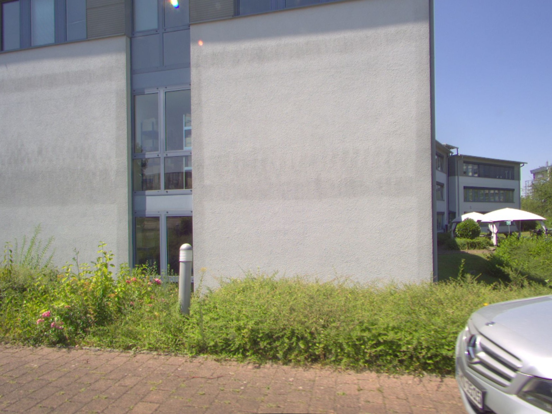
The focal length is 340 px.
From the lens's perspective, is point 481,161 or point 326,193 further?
point 481,161

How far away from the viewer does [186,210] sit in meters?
8.95

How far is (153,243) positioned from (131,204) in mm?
1307

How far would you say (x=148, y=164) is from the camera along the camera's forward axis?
9.82m

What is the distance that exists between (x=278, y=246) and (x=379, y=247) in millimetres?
2346

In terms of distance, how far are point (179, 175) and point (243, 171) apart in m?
2.81

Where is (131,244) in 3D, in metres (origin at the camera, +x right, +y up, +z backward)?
(-3.93, -0.97, -9.26)

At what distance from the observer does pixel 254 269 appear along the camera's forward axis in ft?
27.3

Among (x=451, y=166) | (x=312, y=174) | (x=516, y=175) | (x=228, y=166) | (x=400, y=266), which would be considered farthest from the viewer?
(x=516, y=175)

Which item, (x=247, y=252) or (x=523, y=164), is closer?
(x=247, y=252)

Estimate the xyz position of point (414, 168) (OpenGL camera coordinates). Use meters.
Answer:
(3.07, 0.82, -7.46)

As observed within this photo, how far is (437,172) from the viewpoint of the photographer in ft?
25.4

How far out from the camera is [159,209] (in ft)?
29.9

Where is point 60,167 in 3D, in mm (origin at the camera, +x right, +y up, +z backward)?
(-6137, 1063, -9771)

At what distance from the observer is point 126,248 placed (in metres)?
9.19

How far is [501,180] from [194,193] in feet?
169

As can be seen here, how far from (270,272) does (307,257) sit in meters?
0.98

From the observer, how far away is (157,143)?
9897 mm

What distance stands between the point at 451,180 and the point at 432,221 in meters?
40.8

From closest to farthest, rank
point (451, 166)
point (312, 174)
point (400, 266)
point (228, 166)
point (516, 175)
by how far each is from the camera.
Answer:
1. point (400, 266)
2. point (312, 174)
3. point (228, 166)
4. point (451, 166)
5. point (516, 175)

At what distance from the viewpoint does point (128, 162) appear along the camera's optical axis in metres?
9.25

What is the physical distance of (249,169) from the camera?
8388mm

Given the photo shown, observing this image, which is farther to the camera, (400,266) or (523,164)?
(523,164)
